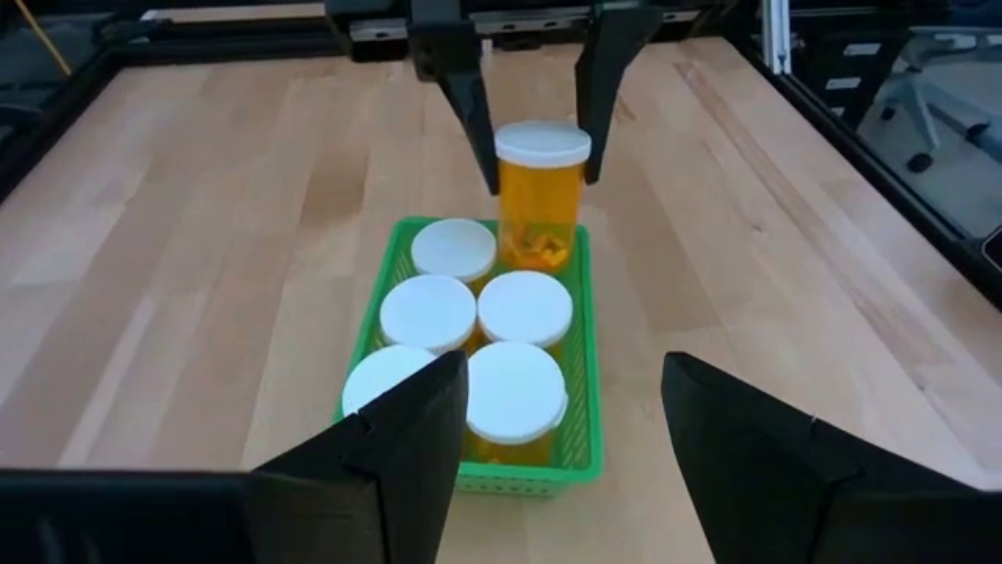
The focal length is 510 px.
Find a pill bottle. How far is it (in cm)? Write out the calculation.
Location: (544, 148)
Edges: (543, 121), (543, 270)
Size in pixels = 270 - 121 = 149 px
True size: about 7.4 cm
Depth = focal length * true size / size in pixels = 510 * 7.4 / 149 = 25.3 cm
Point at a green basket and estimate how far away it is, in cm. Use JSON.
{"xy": [495, 478], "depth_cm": 20.4}
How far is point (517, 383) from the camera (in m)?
0.213
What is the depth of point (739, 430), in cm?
7.2
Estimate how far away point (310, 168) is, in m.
0.436
